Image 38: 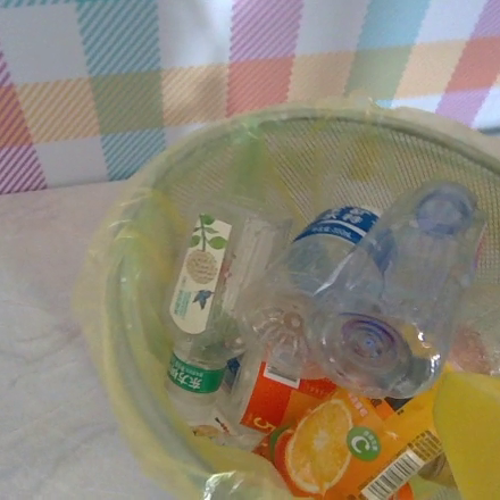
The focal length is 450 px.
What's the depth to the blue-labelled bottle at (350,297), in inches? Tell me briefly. The depth is 7.2 inches.
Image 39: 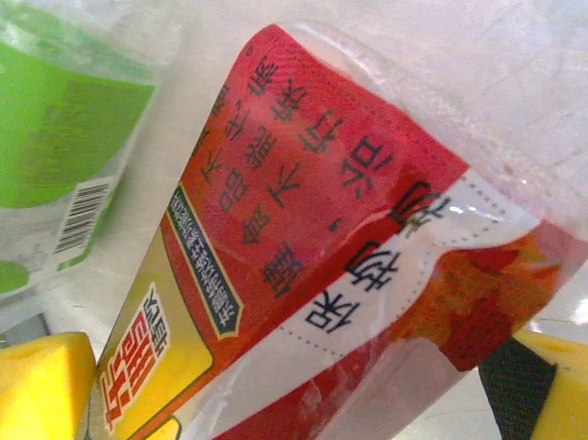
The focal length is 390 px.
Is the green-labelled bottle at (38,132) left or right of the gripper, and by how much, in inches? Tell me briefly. Just about 2.3 inches to the left.
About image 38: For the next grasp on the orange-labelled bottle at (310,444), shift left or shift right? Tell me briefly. Right for the orange-labelled bottle at (310,444).
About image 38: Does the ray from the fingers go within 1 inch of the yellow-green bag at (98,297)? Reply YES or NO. NO
